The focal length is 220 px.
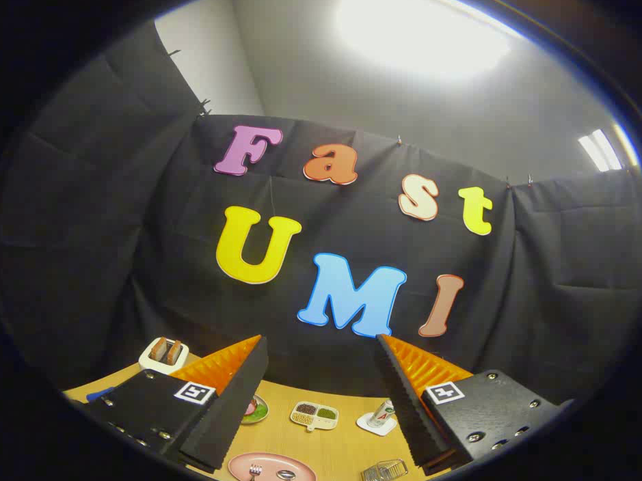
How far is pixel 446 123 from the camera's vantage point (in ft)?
3.64

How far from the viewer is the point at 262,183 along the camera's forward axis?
780mm

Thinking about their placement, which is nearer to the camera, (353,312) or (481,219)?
(353,312)

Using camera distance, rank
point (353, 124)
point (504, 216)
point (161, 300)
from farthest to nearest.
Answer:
point (353, 124) > point (504, 216) > point (161, 300)

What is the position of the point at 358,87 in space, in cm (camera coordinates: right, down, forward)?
(23.2, -113.4, 110.4)

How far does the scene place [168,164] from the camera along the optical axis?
0.76 m

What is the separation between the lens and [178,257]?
711 millimetres

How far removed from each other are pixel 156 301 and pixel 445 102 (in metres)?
1.95

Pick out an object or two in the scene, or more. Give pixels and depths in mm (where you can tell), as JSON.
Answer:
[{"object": "counter", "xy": [340, 446]}, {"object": "empty wire cutlery holder", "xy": [384, 471]}, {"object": "toaster", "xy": [164, 354], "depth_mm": 396}, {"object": "pink plate", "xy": [273, 466]}]

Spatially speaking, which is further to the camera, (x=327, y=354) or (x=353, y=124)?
(x=353, y=124)

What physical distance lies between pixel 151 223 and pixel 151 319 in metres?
0.45

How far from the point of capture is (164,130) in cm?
65.3

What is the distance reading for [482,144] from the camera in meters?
1.11

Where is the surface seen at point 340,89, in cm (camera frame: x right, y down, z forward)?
(11.7, -114.5, 114.5)

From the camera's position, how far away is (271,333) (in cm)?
69.8

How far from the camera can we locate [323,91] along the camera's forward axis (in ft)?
3.89

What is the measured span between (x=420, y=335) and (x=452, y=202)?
62.7 cm

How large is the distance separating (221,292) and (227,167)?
542mm
